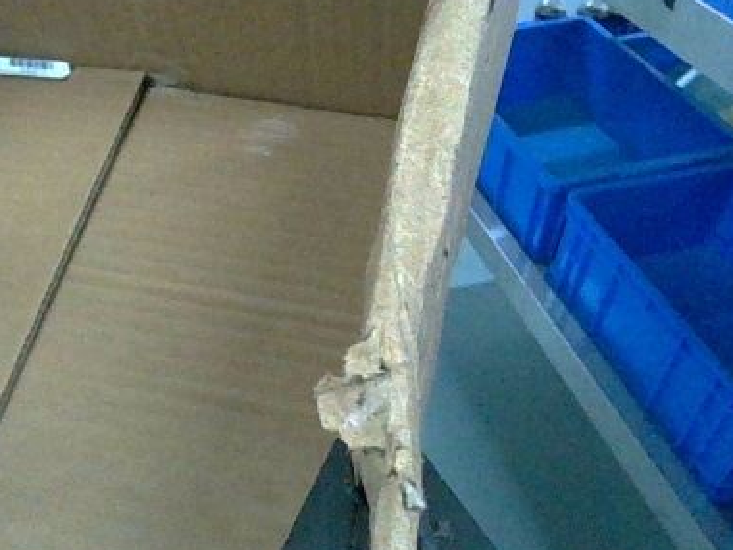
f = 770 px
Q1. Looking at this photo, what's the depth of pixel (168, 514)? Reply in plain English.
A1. It's about 25.8 cm away.

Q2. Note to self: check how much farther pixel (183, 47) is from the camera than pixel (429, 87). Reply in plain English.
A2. Close to 23.9 cm.

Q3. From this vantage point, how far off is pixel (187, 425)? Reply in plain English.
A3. It's about 27.4 cm away.

